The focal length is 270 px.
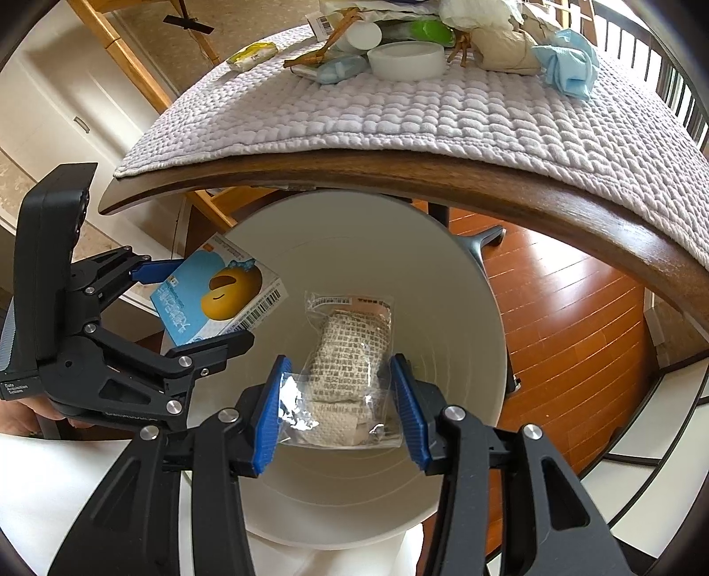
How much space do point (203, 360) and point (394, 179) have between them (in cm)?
11.8

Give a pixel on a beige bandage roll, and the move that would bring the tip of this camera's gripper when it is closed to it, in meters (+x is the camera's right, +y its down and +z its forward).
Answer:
[347, 367], offset (0.001, -0.011, -0.027)

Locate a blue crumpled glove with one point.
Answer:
(569, 66)

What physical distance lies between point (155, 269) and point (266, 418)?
14.8cm

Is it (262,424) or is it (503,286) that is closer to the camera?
(262,424)

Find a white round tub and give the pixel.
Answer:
(405, 60)

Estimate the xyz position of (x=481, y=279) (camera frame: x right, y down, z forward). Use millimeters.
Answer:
(77, -12, 139)

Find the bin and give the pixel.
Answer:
(465,319)

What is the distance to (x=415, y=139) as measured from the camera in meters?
0.090

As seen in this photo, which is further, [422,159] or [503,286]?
[503,286]

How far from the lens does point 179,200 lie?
4.738 feet

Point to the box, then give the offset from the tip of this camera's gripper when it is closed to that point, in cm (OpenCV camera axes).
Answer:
(213,296), offset (-7.8, -3.8, 2.1)

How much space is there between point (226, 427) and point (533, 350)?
1070mm

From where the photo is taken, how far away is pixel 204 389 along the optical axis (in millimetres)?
228

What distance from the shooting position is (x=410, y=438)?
0.078 m

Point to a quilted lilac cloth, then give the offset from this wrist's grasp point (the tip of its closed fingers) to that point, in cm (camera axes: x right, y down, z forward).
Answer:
(399, 115), offset (2.3, -11.6, -3.2)

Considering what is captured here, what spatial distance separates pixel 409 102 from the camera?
0.100m

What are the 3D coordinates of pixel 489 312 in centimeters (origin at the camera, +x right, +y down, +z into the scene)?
(8.1, 0.7, 13.6)

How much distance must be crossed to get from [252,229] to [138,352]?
0.488 feet

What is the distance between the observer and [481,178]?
0.082 meters

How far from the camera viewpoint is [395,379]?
0.102 meters

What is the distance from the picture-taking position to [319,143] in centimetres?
10.6

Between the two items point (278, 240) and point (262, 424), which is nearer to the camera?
point (262, 424)
